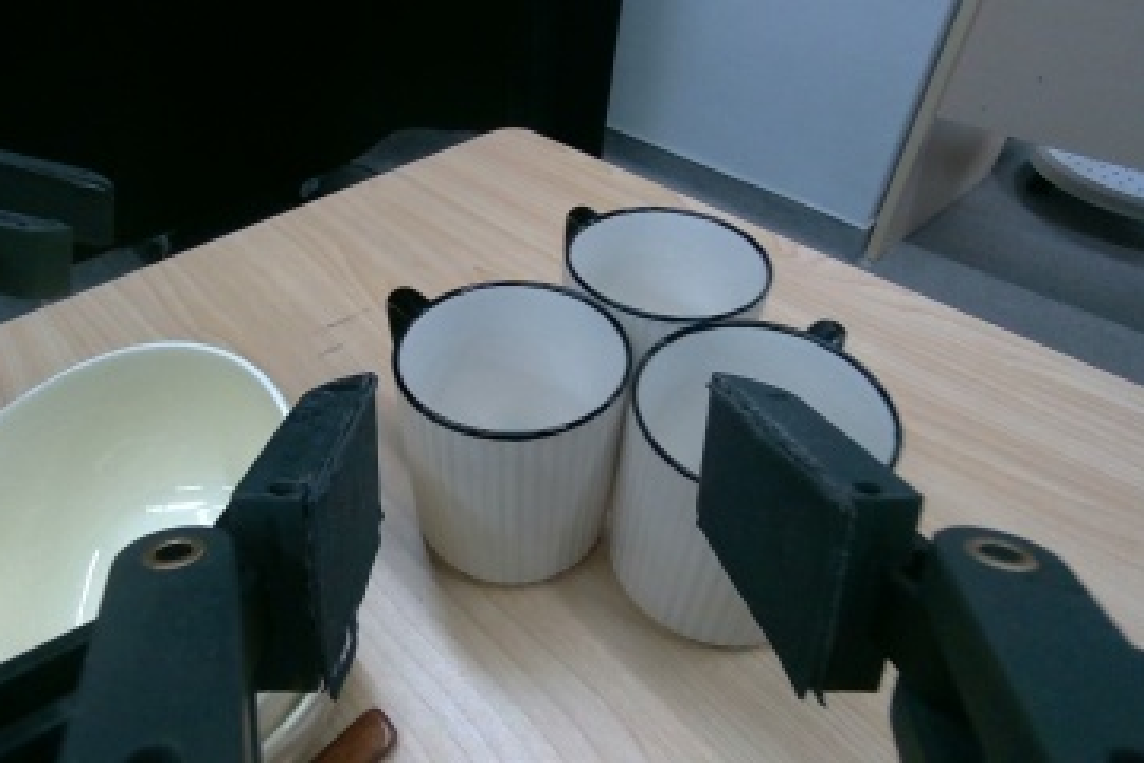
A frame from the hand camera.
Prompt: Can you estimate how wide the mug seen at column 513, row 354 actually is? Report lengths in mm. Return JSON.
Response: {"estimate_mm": 76}

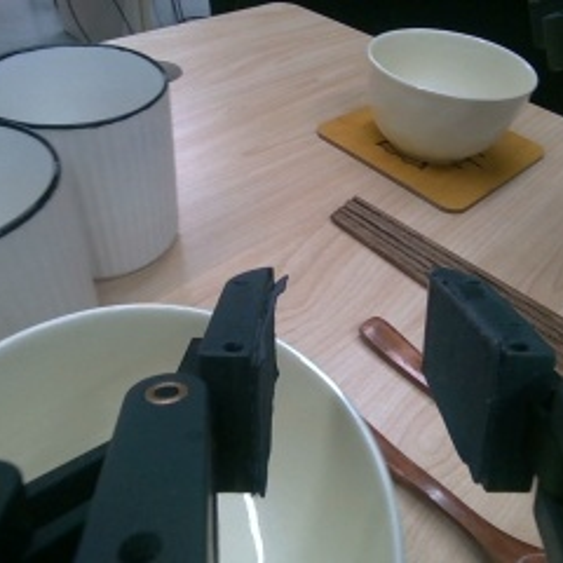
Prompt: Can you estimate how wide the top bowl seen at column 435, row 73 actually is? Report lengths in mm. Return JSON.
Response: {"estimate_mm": 106}

